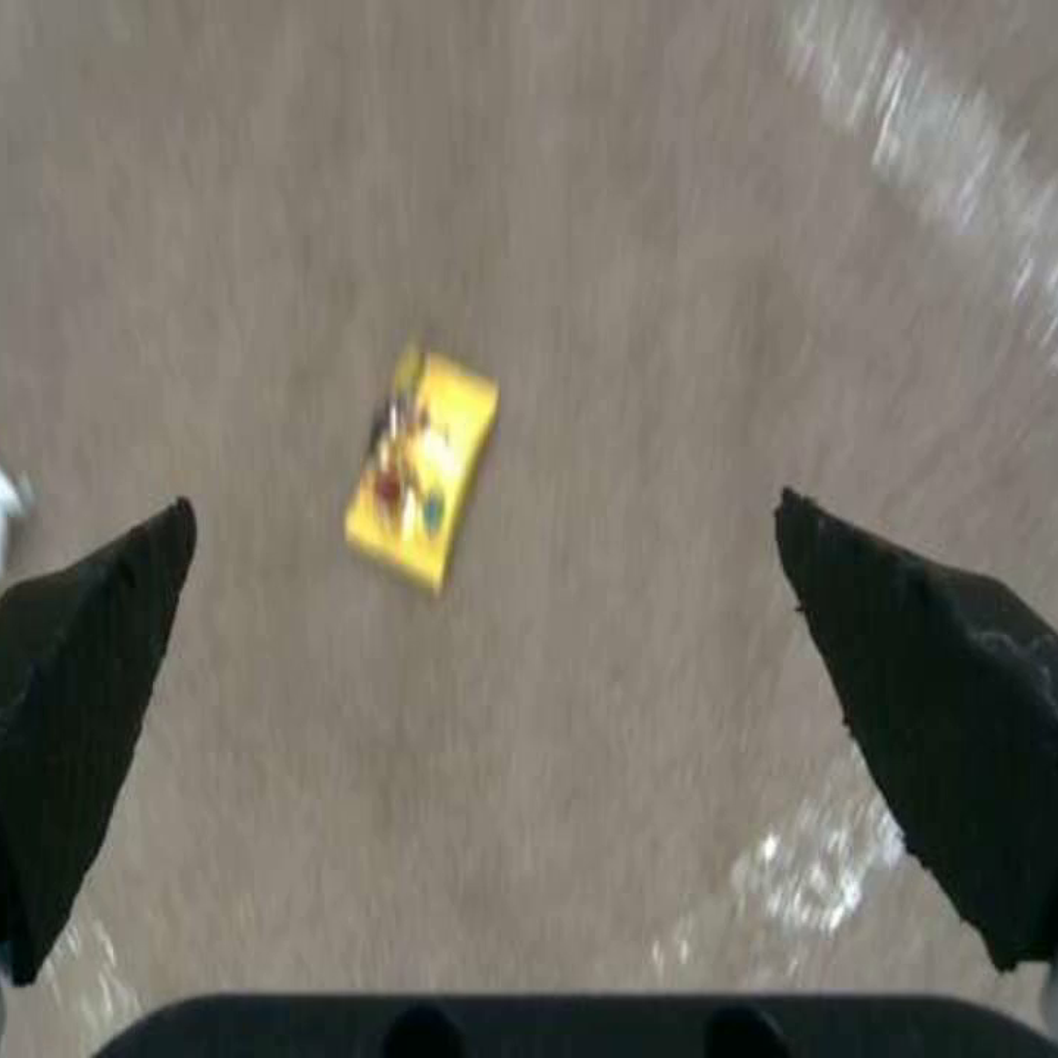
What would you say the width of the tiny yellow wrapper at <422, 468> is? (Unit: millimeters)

57 mm or so.

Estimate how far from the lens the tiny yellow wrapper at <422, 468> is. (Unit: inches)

I'd estimate 14.8 in.

